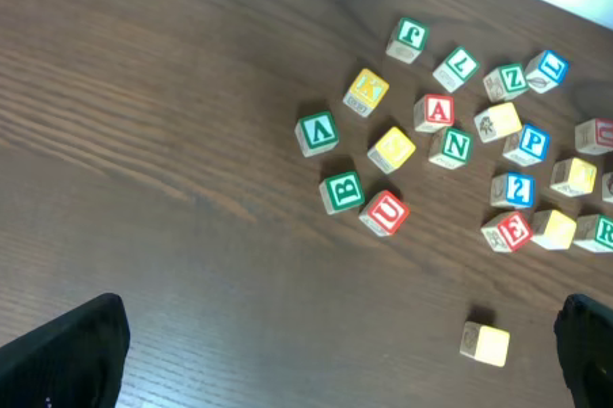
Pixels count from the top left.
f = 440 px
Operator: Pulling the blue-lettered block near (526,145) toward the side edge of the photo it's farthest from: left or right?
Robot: left
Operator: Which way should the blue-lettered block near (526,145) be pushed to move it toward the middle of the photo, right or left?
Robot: left
